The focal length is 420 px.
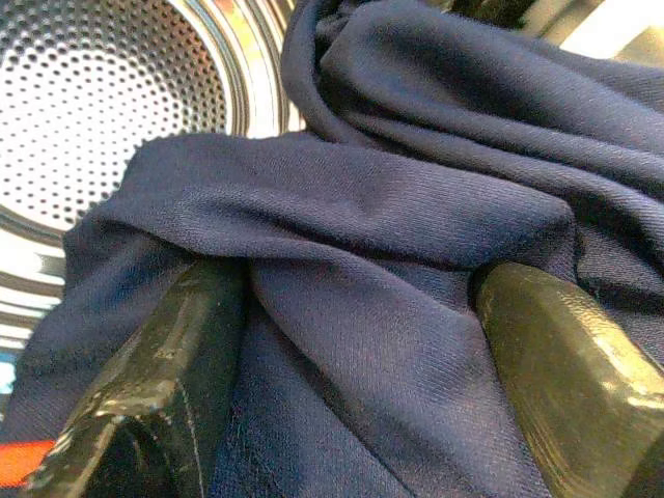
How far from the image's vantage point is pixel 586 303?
7.0cm

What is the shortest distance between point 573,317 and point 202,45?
58.2cm

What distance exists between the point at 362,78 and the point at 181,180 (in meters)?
0.05

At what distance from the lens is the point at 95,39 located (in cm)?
49.4

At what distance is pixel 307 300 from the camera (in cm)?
8.3

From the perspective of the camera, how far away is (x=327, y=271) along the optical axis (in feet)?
0.27

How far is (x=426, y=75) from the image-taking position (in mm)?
104

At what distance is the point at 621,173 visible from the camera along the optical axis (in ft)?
0.27

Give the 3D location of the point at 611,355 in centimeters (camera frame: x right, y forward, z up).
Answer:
(3.9, 5.9, -1.6)

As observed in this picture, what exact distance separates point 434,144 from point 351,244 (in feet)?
0.11

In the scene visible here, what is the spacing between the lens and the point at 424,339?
0.255ft

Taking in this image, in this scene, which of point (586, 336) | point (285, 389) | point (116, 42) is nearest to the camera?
point (586, 336)

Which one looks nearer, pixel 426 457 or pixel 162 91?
pixel 426 457

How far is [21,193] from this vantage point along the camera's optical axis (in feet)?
1.56

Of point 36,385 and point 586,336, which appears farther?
point 36,385

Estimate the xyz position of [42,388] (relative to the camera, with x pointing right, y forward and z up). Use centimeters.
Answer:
(-6.2, 8.9, -3.0)

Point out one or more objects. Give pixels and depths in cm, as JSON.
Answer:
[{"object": "drum", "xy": [114, 114], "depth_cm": 51.3}]

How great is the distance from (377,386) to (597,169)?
0.06 meters
